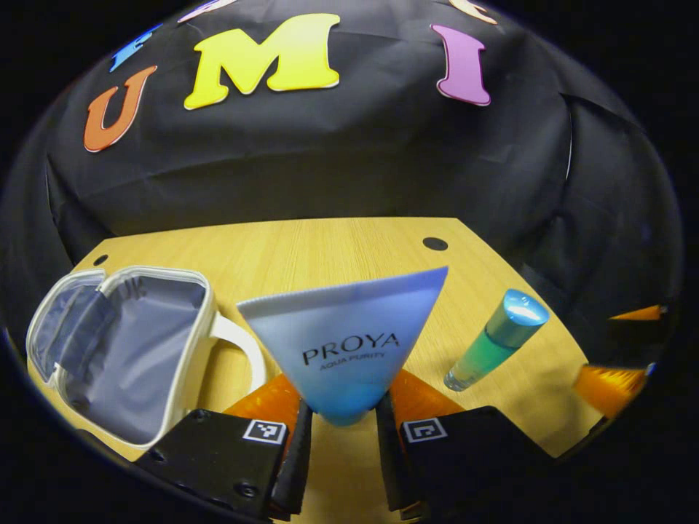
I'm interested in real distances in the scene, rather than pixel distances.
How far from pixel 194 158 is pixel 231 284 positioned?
330mm

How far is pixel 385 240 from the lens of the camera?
428 mm

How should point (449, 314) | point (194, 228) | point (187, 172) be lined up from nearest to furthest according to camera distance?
point (449, 314), point (187, 172), point (194, 228)

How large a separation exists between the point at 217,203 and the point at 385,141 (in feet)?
1.28

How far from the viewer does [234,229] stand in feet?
1.51

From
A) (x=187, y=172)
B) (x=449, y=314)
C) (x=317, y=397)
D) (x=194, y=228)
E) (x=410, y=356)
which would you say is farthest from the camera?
(x=194, y=228)

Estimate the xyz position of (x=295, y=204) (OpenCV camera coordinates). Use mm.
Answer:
(-117, -142, 475)

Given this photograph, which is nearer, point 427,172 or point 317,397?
point 317,397

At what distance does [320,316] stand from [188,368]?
6.65 inches

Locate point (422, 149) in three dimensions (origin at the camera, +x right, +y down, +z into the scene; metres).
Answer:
(0.157, -0.275, 0.426)

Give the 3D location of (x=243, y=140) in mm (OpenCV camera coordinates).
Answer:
(-209, -274, 364)

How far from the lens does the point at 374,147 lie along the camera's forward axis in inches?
16.28

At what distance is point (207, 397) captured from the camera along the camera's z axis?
6.34 inches

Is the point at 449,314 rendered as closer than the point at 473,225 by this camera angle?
Yes

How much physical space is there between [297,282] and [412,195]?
34.6 cm

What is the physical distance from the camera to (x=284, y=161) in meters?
0.41

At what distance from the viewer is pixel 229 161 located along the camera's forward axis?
38.6cm

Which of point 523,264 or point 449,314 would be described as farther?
point 523,264

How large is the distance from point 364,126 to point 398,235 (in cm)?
26.1

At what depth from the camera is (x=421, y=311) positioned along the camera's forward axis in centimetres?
7.6

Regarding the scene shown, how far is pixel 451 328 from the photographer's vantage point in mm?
250

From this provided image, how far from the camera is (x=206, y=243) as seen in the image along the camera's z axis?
0.41m

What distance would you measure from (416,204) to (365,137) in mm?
209
